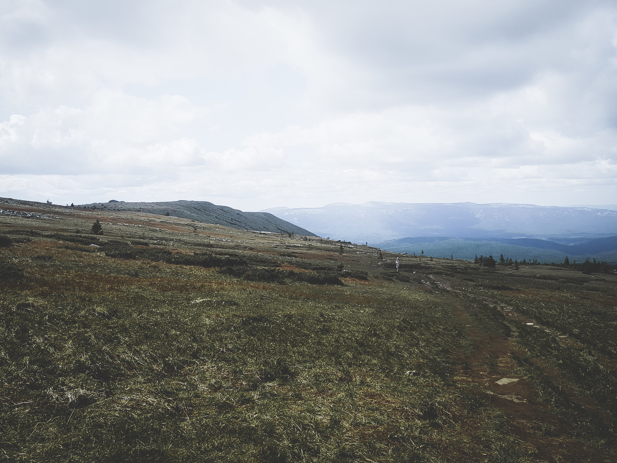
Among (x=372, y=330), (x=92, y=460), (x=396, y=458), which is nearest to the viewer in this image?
(x=92, y=460)

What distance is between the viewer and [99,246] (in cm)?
3638

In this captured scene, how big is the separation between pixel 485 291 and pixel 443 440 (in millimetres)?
39938

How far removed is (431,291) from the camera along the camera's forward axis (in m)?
41.2

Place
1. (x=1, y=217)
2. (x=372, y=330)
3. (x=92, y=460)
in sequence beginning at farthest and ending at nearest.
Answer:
(x=1, y=217)
(x=372, y=330)
(x=92, y=460)

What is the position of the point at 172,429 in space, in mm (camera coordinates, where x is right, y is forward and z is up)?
(-3432, 7291, -5039)

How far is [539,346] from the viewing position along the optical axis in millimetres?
17814

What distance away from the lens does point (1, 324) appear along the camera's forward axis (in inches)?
420

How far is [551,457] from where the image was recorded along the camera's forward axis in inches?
302

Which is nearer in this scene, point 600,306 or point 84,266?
point 84,266

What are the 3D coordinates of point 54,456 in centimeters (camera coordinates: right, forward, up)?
(-516, 588, -459)

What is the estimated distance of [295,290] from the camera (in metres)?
28.9

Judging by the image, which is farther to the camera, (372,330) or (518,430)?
(372,330)

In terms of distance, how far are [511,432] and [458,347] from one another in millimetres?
9343

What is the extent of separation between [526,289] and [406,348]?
41145mm

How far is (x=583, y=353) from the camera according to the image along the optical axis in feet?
54.5

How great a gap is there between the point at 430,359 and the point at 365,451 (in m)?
9.07

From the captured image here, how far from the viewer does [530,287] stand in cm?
4785

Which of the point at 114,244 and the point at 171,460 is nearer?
the point at 171,460

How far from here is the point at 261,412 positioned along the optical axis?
8.46 metres

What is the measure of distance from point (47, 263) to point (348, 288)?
94.0 ft

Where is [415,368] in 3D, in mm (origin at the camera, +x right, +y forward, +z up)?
(5073, 13495, -6513)

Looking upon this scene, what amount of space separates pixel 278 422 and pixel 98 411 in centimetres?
473
